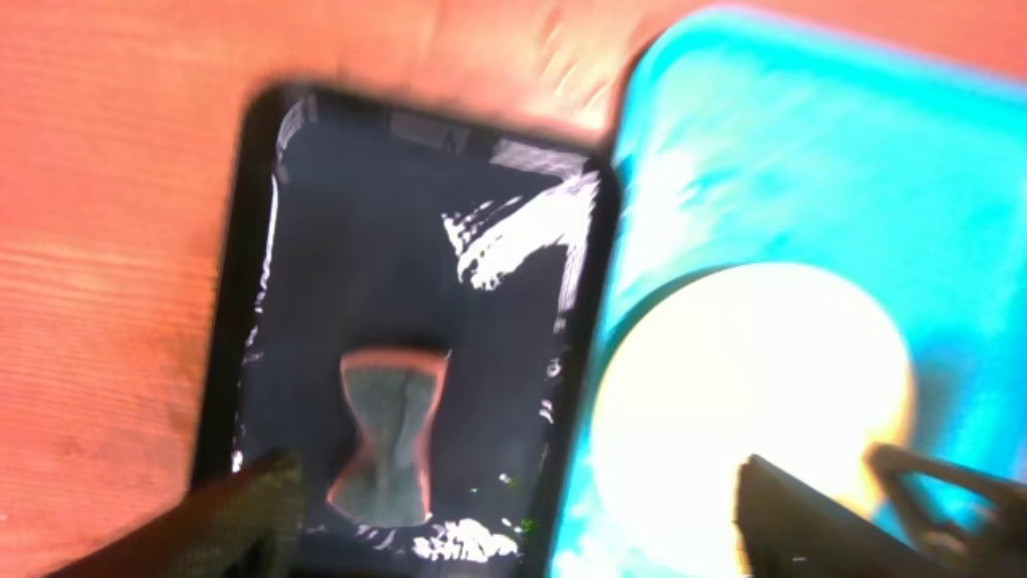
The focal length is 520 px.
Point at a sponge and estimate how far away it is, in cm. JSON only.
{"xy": [393, 378], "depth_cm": 27.6}
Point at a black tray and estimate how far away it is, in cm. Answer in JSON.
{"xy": [369, 175], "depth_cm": 28.2}
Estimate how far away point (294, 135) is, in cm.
27.5
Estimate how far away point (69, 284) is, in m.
0.273
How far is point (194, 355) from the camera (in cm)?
28.4
